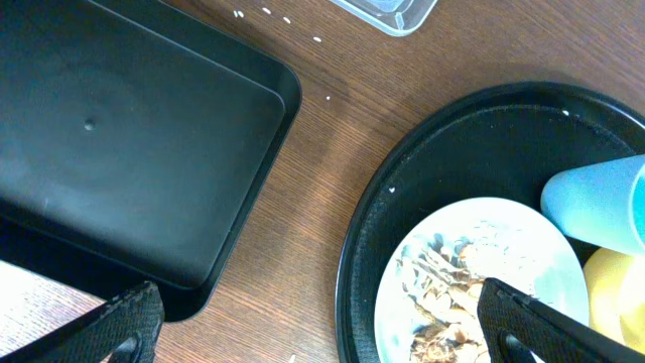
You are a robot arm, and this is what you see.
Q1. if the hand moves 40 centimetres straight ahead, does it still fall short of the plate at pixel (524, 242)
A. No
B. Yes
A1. A.

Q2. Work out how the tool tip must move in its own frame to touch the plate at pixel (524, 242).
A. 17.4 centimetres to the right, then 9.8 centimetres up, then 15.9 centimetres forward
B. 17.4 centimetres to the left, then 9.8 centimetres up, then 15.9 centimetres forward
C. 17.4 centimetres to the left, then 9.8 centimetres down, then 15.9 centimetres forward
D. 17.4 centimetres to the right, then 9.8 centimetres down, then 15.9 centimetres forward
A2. D.

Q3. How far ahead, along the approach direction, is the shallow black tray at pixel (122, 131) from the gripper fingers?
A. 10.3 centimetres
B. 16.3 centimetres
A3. B.

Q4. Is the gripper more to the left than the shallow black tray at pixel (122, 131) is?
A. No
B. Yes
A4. A.

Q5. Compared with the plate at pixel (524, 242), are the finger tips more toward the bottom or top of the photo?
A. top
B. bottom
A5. B.

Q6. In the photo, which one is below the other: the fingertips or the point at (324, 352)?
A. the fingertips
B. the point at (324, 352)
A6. B.

